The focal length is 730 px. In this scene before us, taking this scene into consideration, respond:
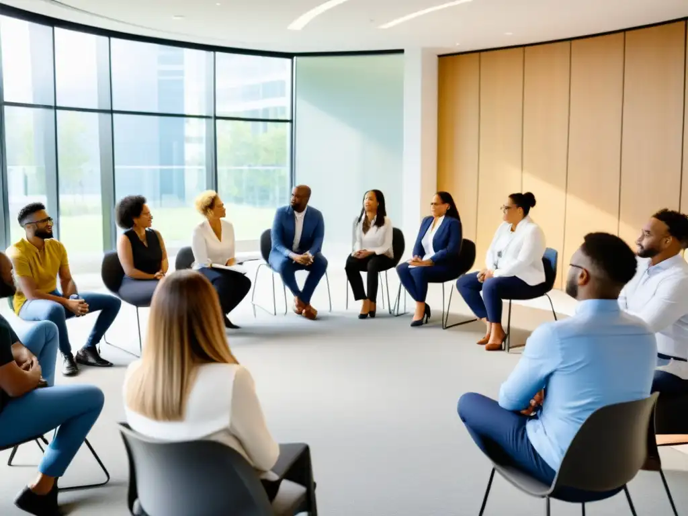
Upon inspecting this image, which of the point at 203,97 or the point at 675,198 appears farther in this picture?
the point at 203,97

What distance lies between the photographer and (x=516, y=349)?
20.9 ft

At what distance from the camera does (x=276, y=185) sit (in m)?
12.0

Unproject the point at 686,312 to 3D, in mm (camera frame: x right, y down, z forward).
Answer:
(1730, 276, 3703)

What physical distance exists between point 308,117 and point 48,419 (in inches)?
356

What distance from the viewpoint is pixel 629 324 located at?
2531 mm

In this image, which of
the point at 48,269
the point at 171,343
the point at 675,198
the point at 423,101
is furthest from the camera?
the point at 423,101

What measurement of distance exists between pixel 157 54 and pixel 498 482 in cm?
886

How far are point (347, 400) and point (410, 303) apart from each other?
3671 mm

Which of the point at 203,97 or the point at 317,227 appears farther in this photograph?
the point at 203,97

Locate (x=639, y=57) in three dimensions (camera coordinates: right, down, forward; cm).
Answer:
(344, -233, 852)

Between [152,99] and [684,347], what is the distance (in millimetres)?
8850

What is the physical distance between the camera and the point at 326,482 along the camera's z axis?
3.59 metres

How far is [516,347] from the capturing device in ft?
21.0

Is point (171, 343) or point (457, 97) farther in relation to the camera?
point (457, 97)

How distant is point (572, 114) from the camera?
30.4ft

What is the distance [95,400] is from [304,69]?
9.03 metres

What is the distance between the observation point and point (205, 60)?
438 inches

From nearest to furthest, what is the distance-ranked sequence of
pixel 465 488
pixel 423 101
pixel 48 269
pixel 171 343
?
pixel 171 343 < pixel 465 488 < pixel 48 269 < pixel 423 101

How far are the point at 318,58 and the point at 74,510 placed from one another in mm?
9192

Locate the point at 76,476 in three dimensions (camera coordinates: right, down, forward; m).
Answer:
(-1.33, 1.09, 3.64)

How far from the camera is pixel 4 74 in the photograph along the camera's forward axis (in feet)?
29.6

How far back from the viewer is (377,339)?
6637mm
